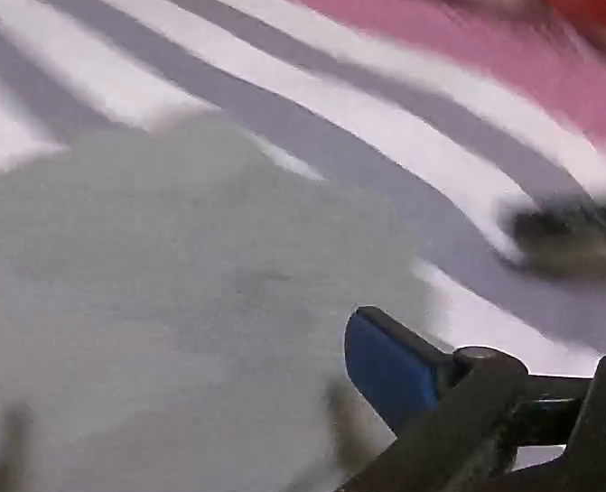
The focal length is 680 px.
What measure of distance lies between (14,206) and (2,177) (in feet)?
0.111

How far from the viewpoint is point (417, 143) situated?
40.7 cm

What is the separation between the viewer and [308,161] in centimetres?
38.1

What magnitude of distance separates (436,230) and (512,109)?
164 mm

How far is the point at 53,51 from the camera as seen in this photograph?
0.478 m

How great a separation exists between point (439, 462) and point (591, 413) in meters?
0.024

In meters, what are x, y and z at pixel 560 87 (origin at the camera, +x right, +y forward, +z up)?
(0.210, 0.505, 0.118)

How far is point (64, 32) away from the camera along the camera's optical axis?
50.9 cm

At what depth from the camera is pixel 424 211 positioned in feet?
1.157

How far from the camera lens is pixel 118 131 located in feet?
1.288

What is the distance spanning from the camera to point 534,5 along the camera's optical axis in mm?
672

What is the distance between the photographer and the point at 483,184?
375mm

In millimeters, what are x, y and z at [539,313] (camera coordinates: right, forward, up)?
(110, 298, -33)

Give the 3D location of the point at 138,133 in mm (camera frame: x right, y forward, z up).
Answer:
(-97, 391, 67)

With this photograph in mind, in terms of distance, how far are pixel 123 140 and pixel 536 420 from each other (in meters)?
0.333

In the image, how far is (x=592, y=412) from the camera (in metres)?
0.086

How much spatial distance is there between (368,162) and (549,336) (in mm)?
151

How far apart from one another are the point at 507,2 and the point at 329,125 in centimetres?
37.9
